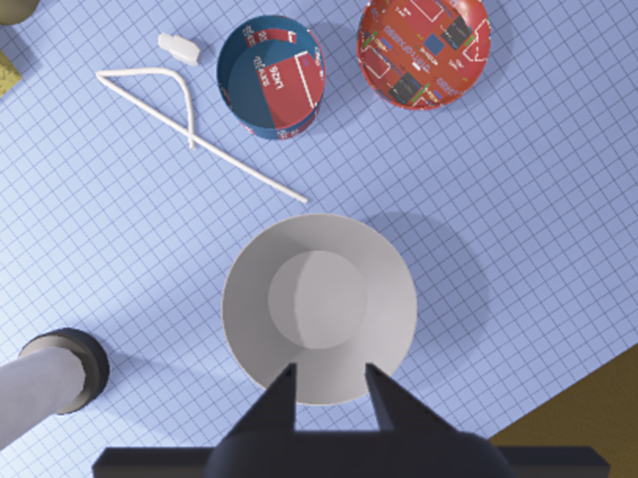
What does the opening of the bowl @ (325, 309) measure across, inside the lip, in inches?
6.7

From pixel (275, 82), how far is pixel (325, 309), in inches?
9.1

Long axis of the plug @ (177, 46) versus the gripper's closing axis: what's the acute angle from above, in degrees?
24

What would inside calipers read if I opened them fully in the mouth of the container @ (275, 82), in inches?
3.8

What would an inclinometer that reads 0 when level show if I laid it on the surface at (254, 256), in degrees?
57

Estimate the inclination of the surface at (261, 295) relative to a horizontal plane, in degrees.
55

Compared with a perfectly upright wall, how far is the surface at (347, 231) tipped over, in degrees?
33

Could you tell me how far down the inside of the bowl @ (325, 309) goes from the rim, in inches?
2.0

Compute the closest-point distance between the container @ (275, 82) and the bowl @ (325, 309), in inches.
3.2

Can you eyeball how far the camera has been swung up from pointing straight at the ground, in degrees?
1

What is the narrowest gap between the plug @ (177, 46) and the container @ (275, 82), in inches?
1.3

